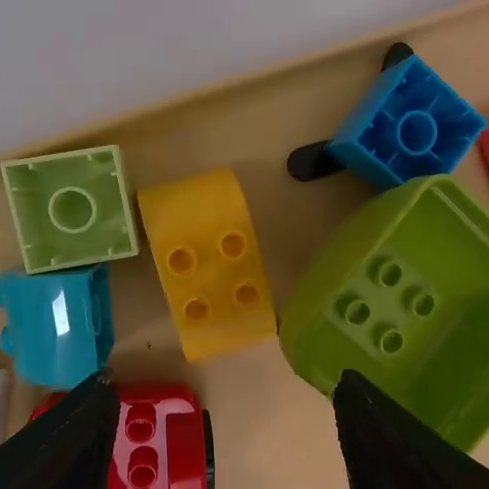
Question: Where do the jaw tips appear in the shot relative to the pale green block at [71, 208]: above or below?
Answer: below

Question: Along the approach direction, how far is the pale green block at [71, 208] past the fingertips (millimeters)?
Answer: approximately 42 mm

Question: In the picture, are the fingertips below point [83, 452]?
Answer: no

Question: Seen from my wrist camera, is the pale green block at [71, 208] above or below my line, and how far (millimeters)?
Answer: up by 31 mm

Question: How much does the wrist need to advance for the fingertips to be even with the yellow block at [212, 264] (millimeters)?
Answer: approximately 39 mm

